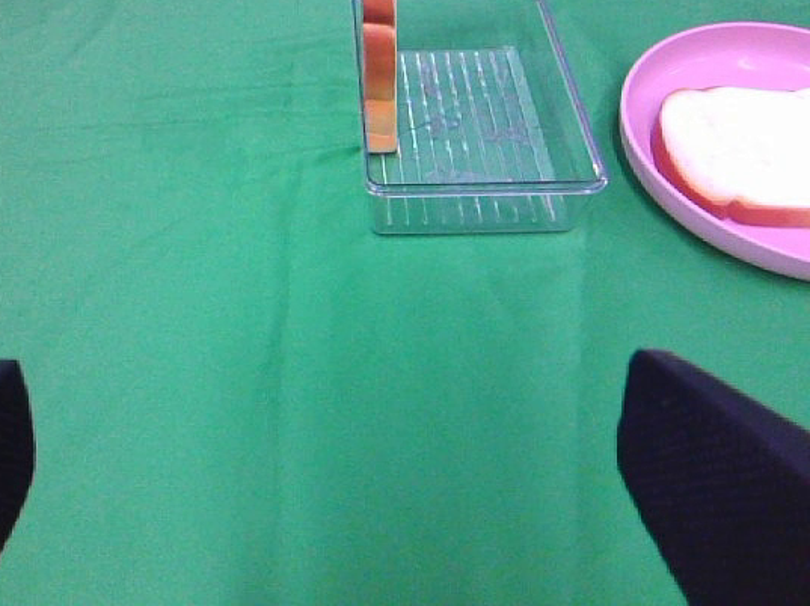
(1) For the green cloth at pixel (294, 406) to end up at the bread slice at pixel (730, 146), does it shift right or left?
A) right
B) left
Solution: A
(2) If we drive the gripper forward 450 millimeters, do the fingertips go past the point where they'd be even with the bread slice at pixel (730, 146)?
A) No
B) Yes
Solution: B
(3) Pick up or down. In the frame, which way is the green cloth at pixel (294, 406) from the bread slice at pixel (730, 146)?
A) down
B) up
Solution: A
